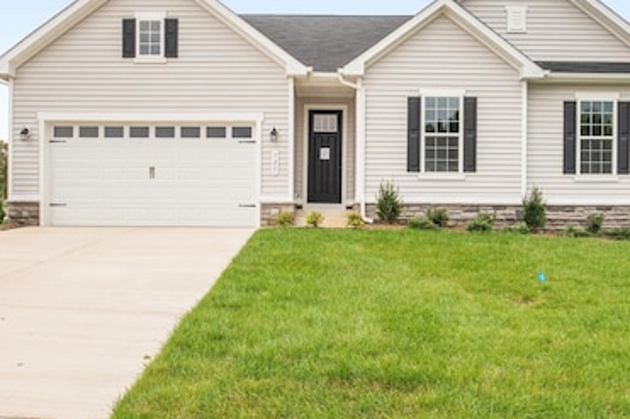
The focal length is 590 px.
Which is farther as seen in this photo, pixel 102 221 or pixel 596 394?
pixel 102 221

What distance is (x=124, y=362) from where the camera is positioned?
14.4 ft

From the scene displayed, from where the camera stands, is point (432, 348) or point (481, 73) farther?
point (481, 73)

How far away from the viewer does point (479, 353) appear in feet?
14.4

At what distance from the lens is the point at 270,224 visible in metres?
13.5

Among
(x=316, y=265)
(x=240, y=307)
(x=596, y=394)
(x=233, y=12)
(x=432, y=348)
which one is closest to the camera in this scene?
(x=596, y=394)

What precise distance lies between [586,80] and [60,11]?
12.2 m

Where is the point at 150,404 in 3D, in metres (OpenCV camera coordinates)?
(-0.94, 1.11, 3.46)

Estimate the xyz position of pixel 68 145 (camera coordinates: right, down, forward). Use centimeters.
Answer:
(-570, -152, 1371)

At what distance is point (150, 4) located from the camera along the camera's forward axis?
44.2 feet

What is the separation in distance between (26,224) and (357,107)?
811 centimetres

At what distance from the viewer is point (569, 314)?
565cm

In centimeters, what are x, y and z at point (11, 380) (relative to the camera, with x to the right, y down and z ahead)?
(-201, 112, 401)

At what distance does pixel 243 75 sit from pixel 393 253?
20.5 feet

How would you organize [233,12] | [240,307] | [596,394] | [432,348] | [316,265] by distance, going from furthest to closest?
[233,12] > [316,265] > [240,307] > [432,348] > [596,394]

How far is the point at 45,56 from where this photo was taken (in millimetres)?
13536

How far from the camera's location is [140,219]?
538 inches

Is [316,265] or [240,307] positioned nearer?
[240,307]

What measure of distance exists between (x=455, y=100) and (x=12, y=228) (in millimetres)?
10387

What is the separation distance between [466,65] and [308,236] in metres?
5.81

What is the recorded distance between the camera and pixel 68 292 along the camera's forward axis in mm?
6631

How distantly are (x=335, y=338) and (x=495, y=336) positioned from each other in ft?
4.38

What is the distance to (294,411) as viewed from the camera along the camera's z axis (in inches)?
132
